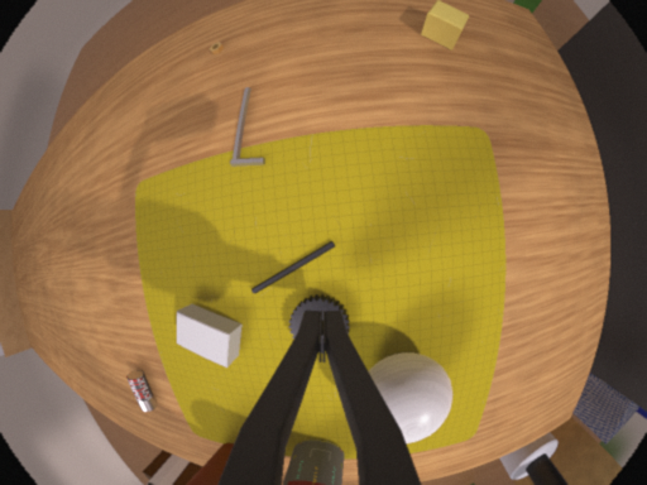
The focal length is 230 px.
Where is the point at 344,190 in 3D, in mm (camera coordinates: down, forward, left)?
(-37, 161, -15)

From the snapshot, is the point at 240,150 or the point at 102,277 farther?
the point at 102,277

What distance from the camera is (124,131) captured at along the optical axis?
0.19 metres

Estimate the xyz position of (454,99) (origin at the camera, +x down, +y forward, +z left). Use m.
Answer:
(-0.119, 0.147, -0.109)

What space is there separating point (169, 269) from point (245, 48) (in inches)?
8.96

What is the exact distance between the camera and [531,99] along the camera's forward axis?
0.439ft

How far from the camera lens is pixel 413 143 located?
153mm

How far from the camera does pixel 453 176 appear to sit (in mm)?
150

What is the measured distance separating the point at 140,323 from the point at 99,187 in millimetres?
185

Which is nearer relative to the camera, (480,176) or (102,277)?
(480,176)

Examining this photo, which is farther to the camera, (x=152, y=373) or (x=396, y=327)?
(x=152, y=373)

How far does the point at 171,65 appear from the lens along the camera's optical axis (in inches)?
6.99

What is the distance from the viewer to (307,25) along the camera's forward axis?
0.16m

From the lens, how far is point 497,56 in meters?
0.14

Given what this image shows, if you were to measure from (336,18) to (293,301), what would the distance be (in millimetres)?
268

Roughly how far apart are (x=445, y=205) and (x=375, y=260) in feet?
0.22

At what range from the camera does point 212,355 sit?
0.508ft
